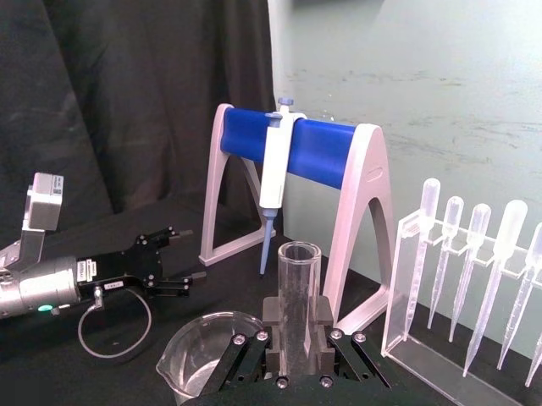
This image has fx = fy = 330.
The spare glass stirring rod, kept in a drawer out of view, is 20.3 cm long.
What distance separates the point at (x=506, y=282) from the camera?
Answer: 68.0 cm
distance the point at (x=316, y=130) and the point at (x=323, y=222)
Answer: 66.8 cm
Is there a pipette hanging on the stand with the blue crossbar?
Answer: Yes, a pipette hangs there
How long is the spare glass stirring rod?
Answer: 20.3 cm
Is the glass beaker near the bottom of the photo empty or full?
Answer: Empty
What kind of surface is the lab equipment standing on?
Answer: A black tabletop
